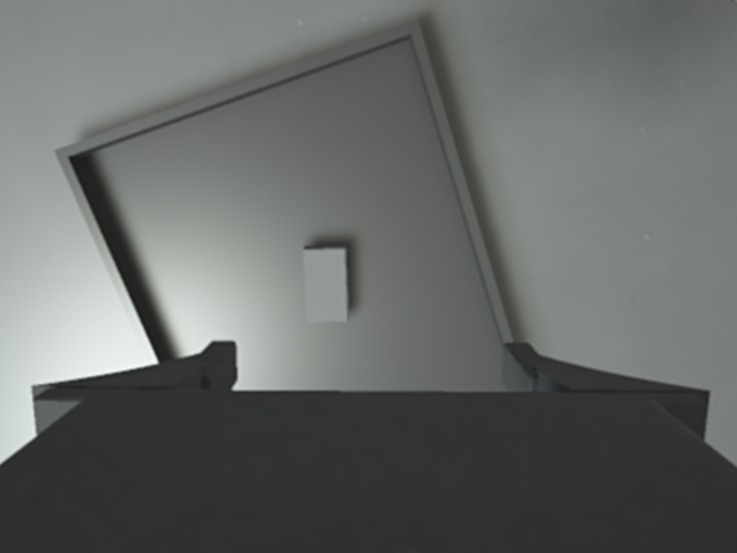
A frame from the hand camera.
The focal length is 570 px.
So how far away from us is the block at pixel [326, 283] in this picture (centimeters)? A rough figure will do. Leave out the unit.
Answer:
37
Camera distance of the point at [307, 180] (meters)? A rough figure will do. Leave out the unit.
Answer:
0.37
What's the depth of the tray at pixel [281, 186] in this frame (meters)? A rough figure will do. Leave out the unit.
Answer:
0.37
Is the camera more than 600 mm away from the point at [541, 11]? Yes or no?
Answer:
No
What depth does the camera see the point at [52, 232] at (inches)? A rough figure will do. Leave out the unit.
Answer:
15
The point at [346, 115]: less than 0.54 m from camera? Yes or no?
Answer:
Yes
